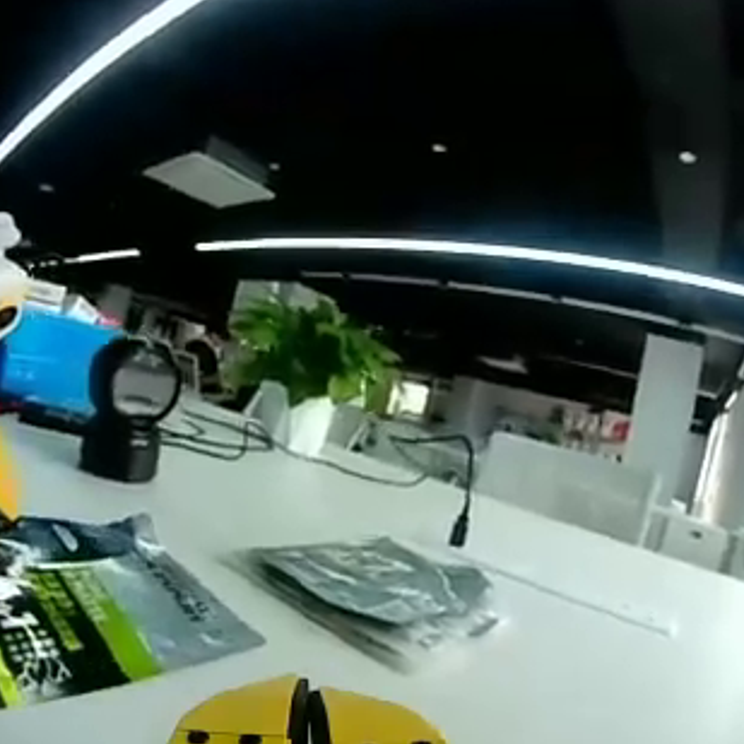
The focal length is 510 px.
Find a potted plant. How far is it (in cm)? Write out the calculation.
Position in the image: (331, 362)
Edge pixels: (257, 302), (341, 404)
Span in the image = √((341 - 257)² + (404 - 302)²) = 132 px
True span ≈ 26.6 cm
Depth = focal length × true span / span in the image = 510 × 26.6 / 132 = 102.8 cm
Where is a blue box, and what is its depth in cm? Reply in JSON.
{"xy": [42, 362], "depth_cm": 69.0}
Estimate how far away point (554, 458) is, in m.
1.128
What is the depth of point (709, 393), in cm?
468.5
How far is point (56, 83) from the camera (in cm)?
260.1
